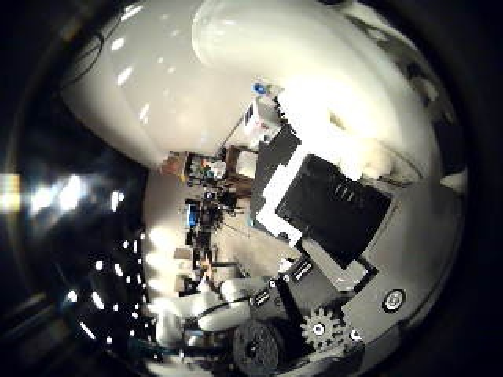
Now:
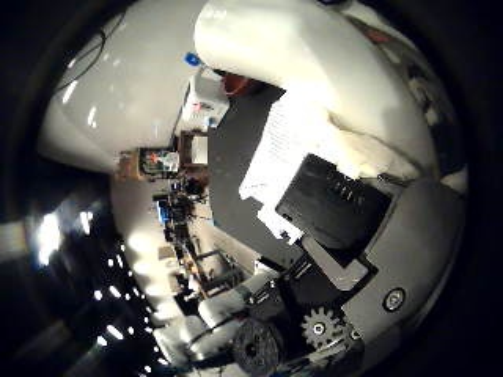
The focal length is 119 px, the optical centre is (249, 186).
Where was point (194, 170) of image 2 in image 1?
[237, 180]
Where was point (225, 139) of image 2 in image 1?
[274, 151]
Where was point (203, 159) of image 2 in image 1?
[249, 171]
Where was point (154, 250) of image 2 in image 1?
[172, 248]
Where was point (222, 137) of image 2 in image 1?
[272, 149]
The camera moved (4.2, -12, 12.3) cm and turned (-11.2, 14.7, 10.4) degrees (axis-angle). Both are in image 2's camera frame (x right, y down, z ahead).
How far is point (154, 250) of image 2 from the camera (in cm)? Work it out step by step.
Match in image 1: (172, 248)
Lens distortion: too large to triangulate
Estimated depth ≈ 452.4 cm
